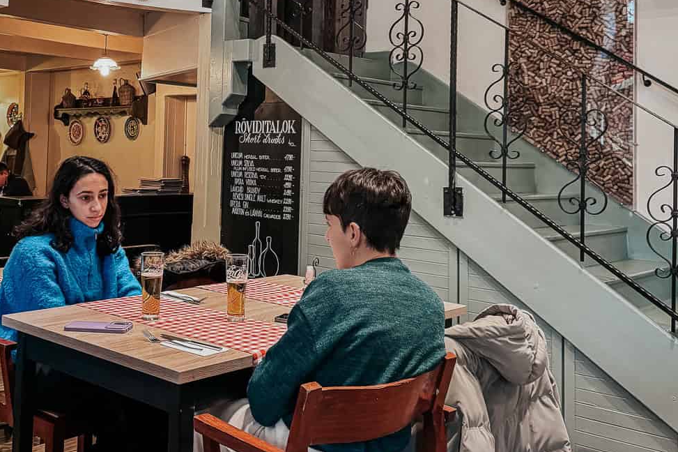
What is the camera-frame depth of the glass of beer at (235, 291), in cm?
250.2
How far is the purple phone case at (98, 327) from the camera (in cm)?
227.1
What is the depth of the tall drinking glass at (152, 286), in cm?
244.5
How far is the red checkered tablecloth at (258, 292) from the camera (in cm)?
305.7
